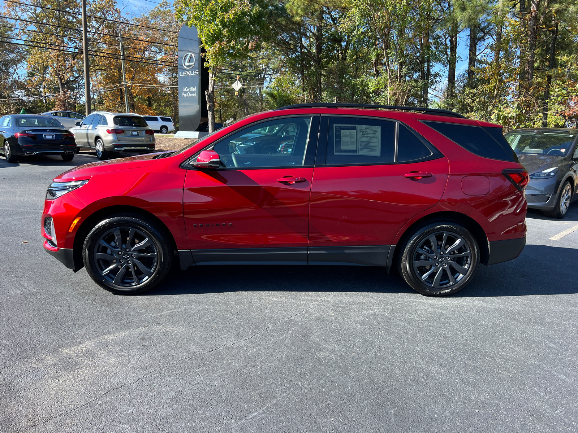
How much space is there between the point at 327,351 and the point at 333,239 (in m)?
1.16

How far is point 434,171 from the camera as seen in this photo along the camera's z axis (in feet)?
12.8

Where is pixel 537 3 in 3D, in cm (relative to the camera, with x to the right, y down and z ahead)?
(838, -720, 1395)

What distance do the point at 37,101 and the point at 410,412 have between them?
61327 millimetres

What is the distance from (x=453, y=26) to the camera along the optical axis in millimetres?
20312

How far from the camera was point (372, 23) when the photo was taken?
17250mm

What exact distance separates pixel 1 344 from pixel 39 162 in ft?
42.4

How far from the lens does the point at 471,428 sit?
2.32m

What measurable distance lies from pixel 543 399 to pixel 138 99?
5799 centimetres

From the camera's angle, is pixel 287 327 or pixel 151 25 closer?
pixel 287 327

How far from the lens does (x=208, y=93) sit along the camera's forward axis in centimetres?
2164

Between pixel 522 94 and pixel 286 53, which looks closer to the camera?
pixel 522 94

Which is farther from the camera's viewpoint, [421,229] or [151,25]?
[151,25]

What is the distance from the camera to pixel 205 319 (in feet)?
11.5

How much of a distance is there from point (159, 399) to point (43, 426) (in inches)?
23.9

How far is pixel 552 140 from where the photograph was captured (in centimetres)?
878

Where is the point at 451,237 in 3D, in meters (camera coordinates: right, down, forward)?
(1.58, 0.21, 4.02)

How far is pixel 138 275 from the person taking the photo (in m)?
3.95

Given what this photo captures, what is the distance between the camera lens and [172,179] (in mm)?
3768

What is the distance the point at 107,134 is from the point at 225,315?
43.7ft

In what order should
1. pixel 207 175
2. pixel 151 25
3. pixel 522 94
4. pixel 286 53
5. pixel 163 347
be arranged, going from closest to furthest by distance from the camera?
pixel 163 347, pixel 207 175, pixel 522 94, pixel 286 53, pixel 151 25

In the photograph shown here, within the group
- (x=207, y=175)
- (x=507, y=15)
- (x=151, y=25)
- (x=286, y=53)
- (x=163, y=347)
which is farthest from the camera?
(x=151, y=25)

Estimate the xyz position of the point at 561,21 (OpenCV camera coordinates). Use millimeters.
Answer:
(12831, -9179, 19469)
